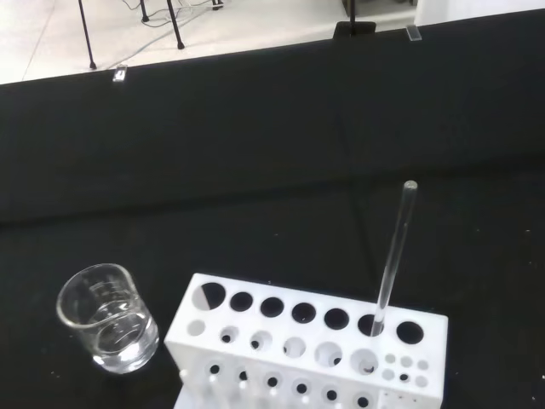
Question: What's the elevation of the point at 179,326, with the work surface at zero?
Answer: 8.7 centimeters

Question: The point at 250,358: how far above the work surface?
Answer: 8.5 centimeters

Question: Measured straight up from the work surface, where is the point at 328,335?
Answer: 8.9 centimeters

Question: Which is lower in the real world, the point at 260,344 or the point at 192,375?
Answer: the point at 192,375

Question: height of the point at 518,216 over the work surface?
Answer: 0.0 centimeters

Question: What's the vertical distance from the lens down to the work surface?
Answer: 48.2 centimeters

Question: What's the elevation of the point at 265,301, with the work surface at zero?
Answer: 8.1 centimeters

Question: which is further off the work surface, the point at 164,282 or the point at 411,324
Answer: the point at 411,324

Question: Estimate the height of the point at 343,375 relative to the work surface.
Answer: 9.0 centimeters

